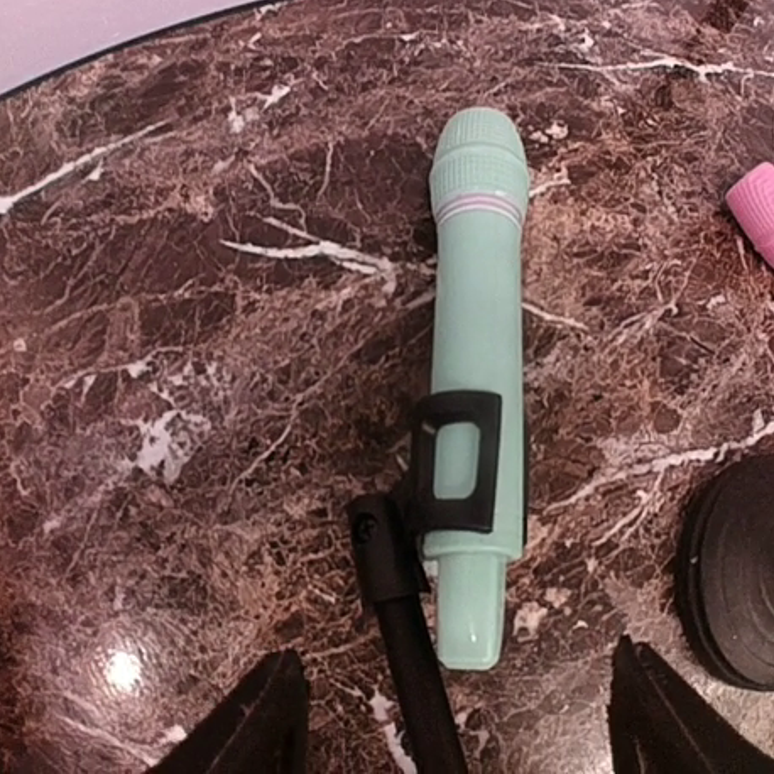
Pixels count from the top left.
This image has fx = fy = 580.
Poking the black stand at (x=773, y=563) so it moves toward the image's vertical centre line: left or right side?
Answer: right
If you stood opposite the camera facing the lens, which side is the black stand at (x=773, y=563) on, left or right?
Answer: left
